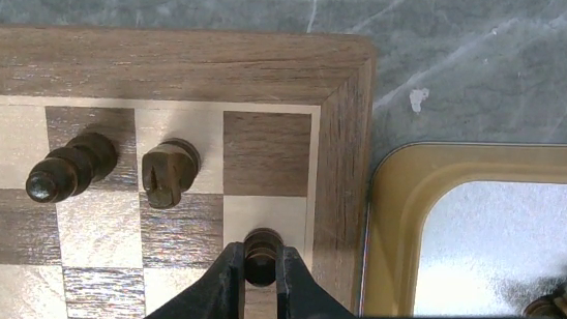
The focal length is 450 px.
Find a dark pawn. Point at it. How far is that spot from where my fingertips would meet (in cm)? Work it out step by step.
Where the fingertips would meet: at (263, 256), depth ~ 14.9 cm
Dark pawn: at (80, 163), depth ~ 13.4 cm
Forward = object depth - fingertip depth = 13.4 - 14.9 = -1.5 cm
Right of the fingertips ~ -5.5 cm
Down from the fingertips ~ -3.0 cm
Total distance = sqrt(forward**2 + right**2 + down**2) = sqrt((-1.5)**2 + (-5.5)**2 + (-3.0)**2) = 6.4 cm
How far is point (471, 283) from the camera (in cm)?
20.4
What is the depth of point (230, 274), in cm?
11.7
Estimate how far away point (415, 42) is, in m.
0.176
